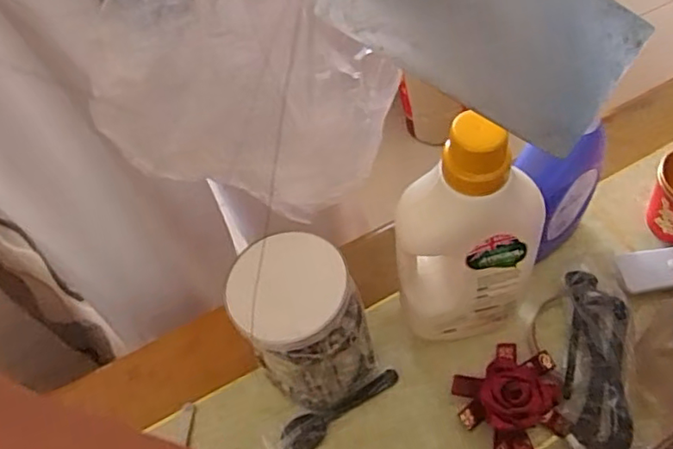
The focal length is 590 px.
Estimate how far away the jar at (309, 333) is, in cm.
45.1
